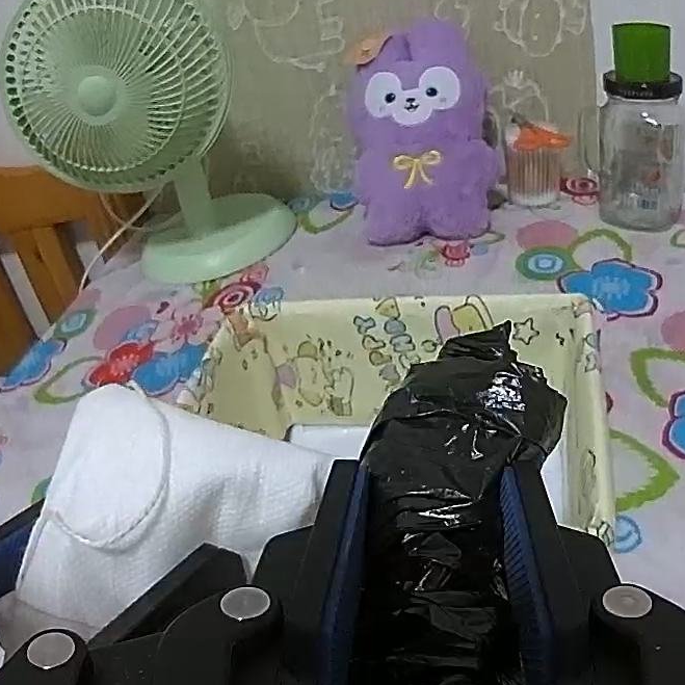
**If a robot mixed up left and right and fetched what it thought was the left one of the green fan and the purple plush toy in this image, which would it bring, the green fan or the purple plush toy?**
The purple plush toy

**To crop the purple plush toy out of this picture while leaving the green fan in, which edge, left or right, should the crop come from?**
Right

